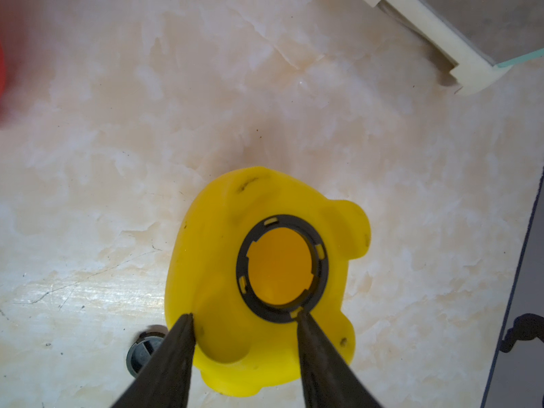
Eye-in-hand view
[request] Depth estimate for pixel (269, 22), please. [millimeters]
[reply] Approximately 182 mm.
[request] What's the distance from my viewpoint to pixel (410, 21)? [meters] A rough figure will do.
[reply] Approximately 0.19 m.
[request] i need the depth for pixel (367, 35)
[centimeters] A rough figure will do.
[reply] Approximately 21 cm.
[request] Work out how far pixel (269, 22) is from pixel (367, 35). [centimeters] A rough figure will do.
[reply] Approximately 9 cm.
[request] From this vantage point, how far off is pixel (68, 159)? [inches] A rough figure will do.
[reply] Approximately 6 in.
